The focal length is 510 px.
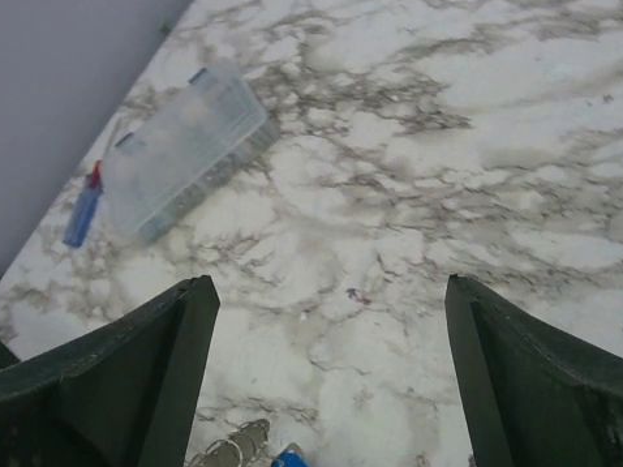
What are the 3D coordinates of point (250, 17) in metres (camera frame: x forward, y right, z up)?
(0.692, -0.082, 0.293)

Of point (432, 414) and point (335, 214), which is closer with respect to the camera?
point (432, 414)

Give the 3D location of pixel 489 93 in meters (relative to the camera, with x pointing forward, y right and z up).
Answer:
(0.426, 0.153, 0.120)

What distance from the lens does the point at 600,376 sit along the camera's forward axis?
7.2cm

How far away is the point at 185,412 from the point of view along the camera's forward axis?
12.7 cm

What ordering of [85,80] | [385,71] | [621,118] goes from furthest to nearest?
1. [85,80]
2. [385,71]
3. [621,118]

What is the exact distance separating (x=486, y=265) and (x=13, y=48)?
2.250 ft

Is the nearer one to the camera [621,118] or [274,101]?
[621,118]

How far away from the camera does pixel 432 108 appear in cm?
45.1

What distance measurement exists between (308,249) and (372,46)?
238 millimetres

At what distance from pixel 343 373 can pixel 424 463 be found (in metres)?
0.086

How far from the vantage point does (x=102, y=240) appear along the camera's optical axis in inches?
24.60

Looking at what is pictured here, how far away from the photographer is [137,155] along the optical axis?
61.3 centimetres

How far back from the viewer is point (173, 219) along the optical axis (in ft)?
1.837

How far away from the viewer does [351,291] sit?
40.8cm

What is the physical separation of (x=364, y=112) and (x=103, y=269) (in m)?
0.343

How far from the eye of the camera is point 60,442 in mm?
75

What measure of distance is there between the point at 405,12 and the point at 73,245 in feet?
1.566

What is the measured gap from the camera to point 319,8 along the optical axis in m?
0.617

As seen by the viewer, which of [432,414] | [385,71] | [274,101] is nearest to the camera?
[432,414]

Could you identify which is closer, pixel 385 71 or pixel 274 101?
pixel 385 71

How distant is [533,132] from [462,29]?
152 millimetres

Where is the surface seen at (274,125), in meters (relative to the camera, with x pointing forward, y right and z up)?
(0.533, -0.038, 0.112)
